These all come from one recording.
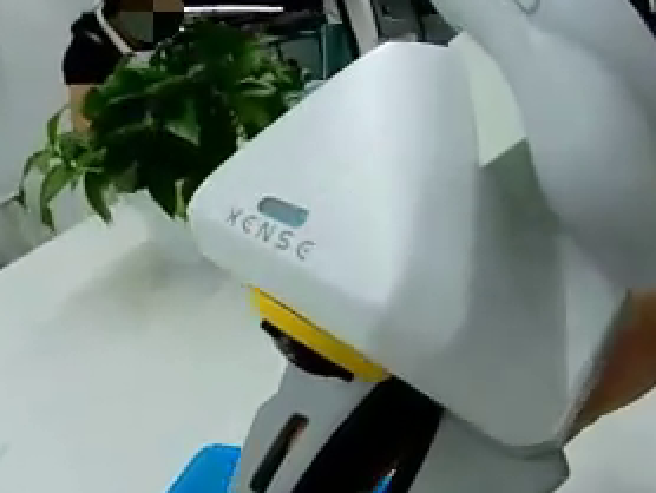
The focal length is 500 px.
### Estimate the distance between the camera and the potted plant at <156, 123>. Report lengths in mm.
Close to 528 mm.

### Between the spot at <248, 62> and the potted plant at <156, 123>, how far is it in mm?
I'd say 163 mm.

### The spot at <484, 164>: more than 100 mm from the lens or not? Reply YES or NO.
NO

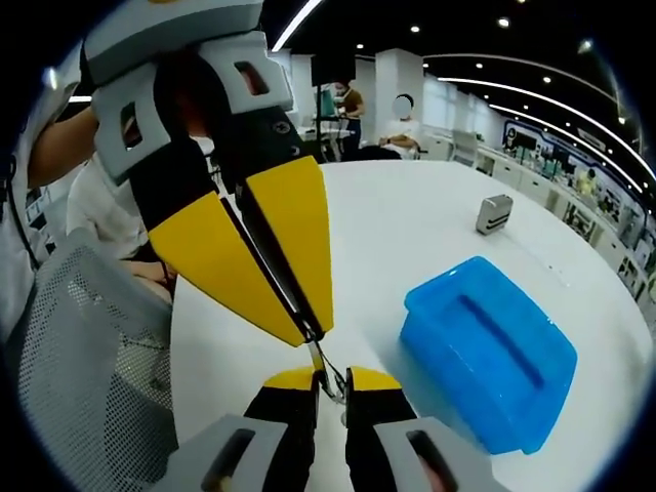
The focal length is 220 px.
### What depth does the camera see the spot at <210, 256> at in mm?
46 mm from the camera.

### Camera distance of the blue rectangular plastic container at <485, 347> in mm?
Roughly 164 mm.

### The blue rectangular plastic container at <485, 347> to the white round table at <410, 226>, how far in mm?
Estimated: 236 mm.

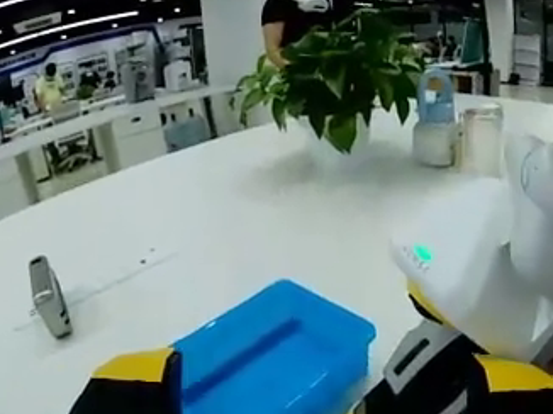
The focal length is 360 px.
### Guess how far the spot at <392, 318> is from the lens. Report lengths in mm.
Depth: 356 mm.

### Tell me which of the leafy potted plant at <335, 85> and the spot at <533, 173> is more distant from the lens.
Looks like the leafy potted plant at <335, 85>.

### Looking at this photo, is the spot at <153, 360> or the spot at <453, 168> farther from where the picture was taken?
The spot at <453, 168>, I'd say.

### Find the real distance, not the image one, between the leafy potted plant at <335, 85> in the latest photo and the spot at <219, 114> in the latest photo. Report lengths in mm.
My estimate is 3230 mm.

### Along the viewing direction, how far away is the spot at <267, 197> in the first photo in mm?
It's about 70 mm away.

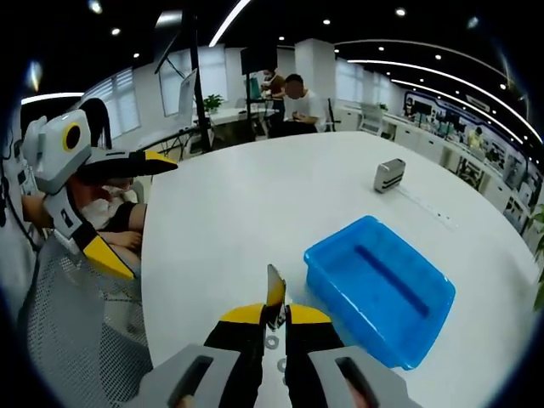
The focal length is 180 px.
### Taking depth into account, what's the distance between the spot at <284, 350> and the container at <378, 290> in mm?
About 138 mm, straight-line.

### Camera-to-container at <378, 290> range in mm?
About 190 mm from the camera.

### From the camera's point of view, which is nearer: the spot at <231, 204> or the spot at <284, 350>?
the spot at <284, 350>

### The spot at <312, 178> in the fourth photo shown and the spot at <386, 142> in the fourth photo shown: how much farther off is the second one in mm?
Around 342 mm, I think.

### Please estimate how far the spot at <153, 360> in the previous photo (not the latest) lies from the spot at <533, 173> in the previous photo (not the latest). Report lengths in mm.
Roughly 128 mm in a straight line.

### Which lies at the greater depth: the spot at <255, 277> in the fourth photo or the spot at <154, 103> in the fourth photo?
Probably the spot at <154, 103> in the fourth photo.

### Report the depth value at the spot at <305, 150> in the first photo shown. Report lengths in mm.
72 mm from the camera.

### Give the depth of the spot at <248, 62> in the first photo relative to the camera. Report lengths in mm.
Close to 616 mm.

